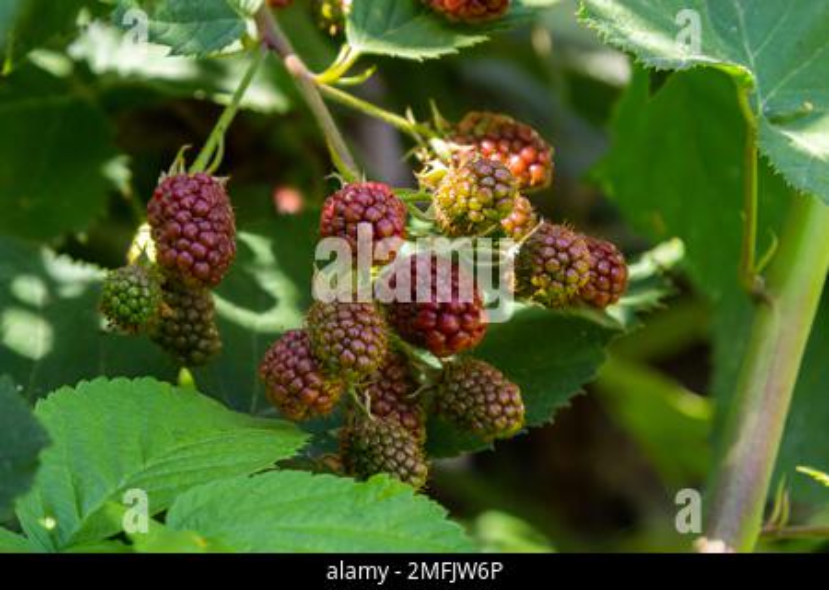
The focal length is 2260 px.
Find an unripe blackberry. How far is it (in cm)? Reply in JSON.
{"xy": [192, 229], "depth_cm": 42.2}
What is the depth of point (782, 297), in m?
0.490
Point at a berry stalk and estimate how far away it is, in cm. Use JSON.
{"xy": [306, 91], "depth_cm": 45.9}
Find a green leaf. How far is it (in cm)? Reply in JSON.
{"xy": [315, 517], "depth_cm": 38.8}
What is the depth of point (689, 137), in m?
0.583
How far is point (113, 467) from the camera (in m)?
0.410
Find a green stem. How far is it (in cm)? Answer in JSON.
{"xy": [748, 198], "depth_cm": 48.0}
